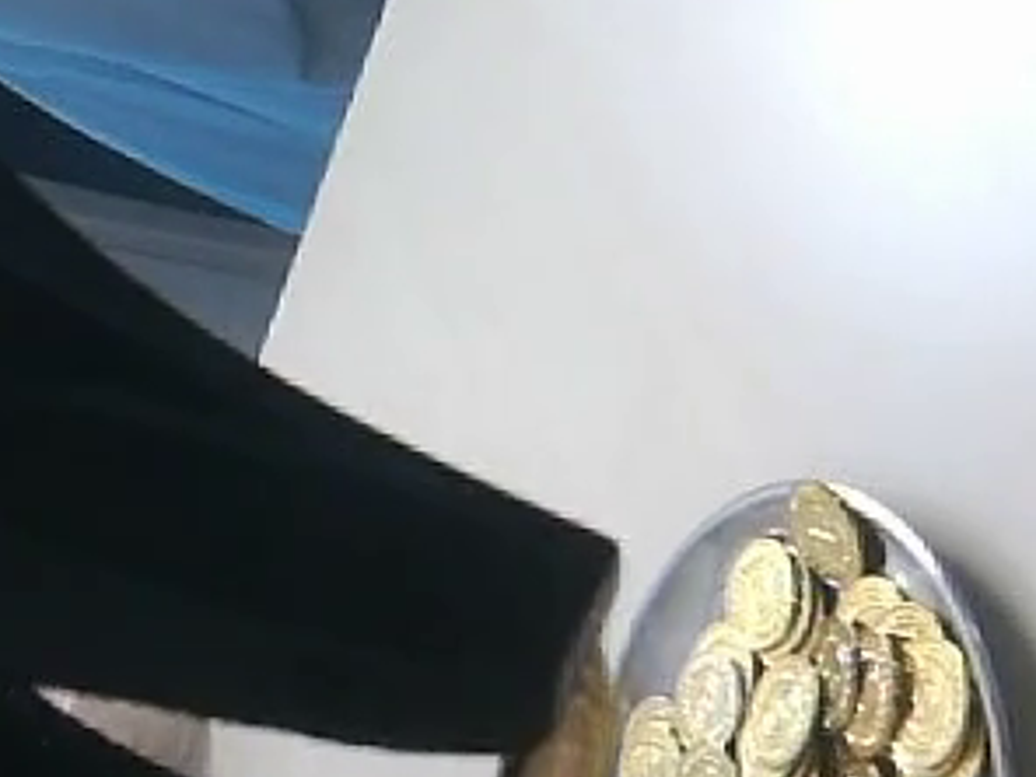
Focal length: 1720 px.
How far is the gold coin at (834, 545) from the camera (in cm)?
51.1
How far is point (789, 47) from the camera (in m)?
0.565
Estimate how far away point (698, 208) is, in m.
0.601
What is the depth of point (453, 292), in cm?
78.6
